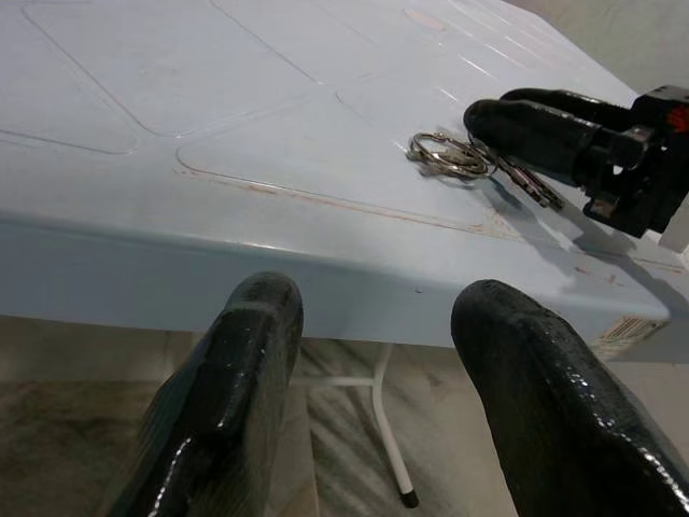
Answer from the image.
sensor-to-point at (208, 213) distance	6 in
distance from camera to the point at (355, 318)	7 in
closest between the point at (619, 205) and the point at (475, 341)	the point at (475, 341)
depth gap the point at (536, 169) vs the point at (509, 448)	6 in
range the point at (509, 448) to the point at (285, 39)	11 in
